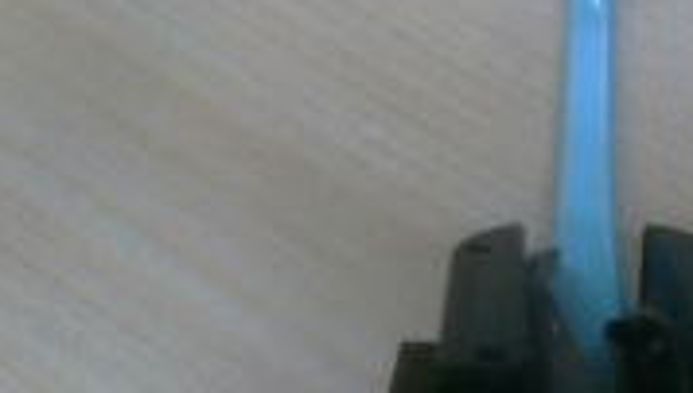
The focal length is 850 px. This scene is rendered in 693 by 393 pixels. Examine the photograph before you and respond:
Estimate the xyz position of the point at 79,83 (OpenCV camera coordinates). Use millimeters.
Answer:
(-39, -17, 139)

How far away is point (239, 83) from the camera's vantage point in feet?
0.432

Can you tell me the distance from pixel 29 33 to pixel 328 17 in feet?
0.156

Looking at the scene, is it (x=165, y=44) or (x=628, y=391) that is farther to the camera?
(x=165, y=44)

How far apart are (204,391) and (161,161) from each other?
36 millimetres

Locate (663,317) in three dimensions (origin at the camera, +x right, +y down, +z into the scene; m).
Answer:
(0.032, 0.012, 0.082)

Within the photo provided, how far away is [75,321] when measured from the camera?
0.141 m

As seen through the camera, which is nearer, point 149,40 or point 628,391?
point 628,391

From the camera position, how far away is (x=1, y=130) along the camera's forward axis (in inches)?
5.66

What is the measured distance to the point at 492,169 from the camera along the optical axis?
4.74 inches

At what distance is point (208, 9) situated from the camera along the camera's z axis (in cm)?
13.3

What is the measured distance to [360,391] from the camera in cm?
12.7

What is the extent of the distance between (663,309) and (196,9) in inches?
3.30

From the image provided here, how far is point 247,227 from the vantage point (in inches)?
5.19

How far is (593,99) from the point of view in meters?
0.114

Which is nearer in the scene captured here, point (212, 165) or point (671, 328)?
point (671, 328)

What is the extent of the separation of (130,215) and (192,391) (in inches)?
1.12

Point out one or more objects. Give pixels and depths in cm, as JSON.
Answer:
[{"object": "toothbrush", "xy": [585, 64], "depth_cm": 11.4}]
